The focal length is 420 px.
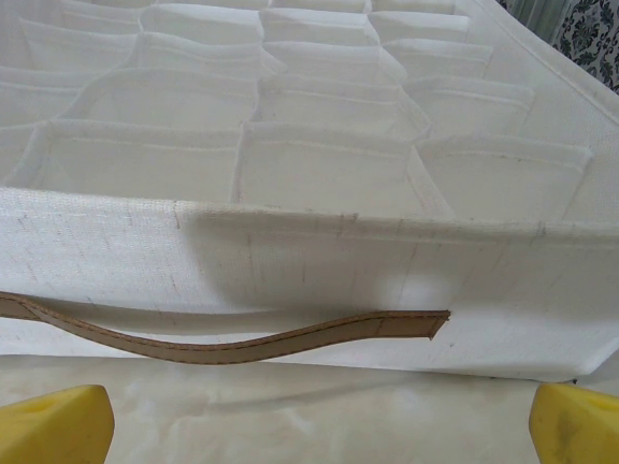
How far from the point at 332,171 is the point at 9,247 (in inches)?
4.39

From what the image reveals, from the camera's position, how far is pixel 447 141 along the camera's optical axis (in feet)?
0.600

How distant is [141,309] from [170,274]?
0.88 inches

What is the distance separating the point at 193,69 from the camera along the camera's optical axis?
0.804ft

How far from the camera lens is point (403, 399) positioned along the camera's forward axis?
18.6 centimetres

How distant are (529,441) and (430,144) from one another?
134 mm

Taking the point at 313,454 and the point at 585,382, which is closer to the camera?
the point at 313,454

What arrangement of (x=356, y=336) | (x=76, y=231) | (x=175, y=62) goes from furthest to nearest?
1. (x=175, y=62)
2. (x=356, y=336)
3. (x=76, y=231)

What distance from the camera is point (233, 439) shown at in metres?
0.171

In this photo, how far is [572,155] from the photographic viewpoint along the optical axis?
17.0 cm

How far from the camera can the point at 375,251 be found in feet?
0.421

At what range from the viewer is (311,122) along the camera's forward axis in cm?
20.3

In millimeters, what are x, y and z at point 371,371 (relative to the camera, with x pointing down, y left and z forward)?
(66, -29, 196)

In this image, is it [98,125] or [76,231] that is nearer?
[76,231]

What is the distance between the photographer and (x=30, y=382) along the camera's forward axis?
0.185 metres

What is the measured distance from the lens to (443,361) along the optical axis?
17.1 cm

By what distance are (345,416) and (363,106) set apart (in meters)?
0.149

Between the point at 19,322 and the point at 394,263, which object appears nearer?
the point at 394,263

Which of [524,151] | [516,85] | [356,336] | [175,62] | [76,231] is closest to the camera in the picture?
[76,231]

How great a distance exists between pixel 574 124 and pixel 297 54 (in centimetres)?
16.0

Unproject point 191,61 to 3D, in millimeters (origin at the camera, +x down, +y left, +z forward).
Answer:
(-100, 69, 253)

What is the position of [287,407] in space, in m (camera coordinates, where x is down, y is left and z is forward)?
(0.077, 0.010, 0.181)

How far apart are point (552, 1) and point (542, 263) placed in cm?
40.7
